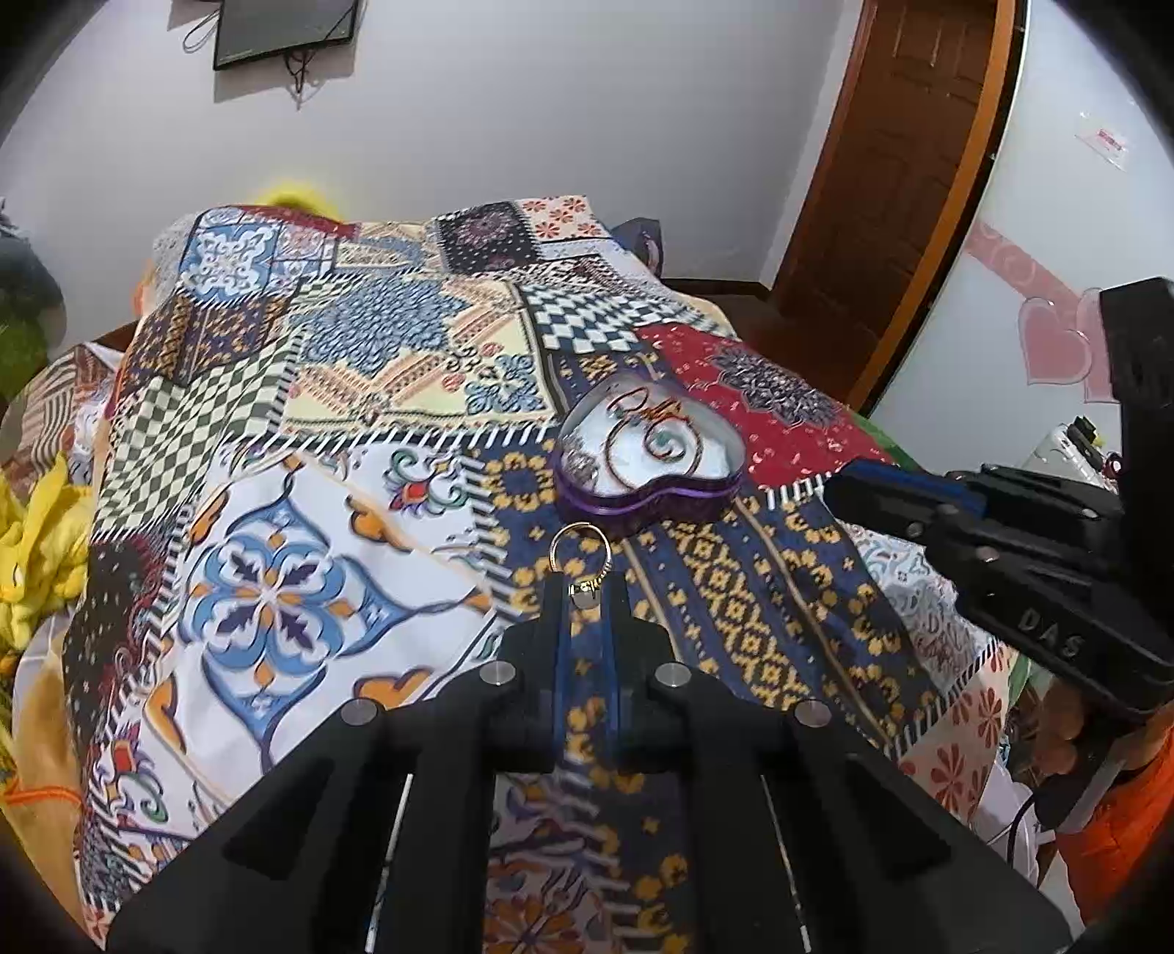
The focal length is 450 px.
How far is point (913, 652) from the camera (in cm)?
17.9
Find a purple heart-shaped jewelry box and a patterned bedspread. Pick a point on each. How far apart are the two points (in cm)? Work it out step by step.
Purple heart-shaped jewelry box: at (670, 419), depth ~ 25.2 cm
Patterned bedspread: at (328, 518), depth ~ 18.2 cm
Offset in the image plane ~ 17.3 cm
Depth offset = 25.2 - 18.2 = 7.0 cm
Distance = sqrt(offset in the image plane**2 + depth offset**2) = sqrt(17.3**2 + 7.0**2) = 18.7 cm
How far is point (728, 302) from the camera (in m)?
1.948
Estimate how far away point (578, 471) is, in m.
0.215
